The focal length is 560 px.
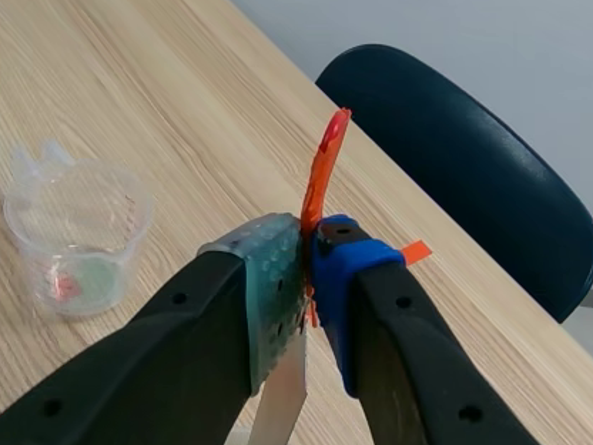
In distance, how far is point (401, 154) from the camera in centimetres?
69.8

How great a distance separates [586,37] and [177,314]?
1132 mm

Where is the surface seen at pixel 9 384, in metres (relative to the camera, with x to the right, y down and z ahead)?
(-0.190, 0.108, 0.391)

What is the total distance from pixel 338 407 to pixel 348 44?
745 millimetres

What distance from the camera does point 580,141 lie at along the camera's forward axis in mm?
1181

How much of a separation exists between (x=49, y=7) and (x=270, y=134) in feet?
1.027

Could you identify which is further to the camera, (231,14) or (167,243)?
(231,14)

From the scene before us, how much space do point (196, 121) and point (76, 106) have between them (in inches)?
4.70

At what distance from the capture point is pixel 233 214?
54.9 cm

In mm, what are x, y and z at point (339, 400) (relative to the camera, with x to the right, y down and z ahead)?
(35, 140, 440)

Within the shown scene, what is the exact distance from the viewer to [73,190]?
436 mm

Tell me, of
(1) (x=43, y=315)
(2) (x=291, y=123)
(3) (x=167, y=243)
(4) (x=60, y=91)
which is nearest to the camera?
(1) (x=43, y=315)

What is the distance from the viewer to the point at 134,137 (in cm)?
58.6

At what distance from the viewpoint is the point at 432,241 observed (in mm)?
595

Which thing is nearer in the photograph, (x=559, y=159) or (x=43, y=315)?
(x=43, y=315)

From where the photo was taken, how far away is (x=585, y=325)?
162.9 cm

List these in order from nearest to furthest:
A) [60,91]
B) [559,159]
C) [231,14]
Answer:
[60,91] → [231,14] → [559,159]

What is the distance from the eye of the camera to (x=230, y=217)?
0.545 m

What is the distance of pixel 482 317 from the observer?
1.768 feet

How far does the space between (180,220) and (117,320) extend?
11.7 centimetres

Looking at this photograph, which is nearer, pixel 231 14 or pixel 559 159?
pixel 231 14

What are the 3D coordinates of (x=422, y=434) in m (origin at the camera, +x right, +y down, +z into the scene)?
(0.014, 0.024, 0.062)

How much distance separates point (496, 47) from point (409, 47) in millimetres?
167
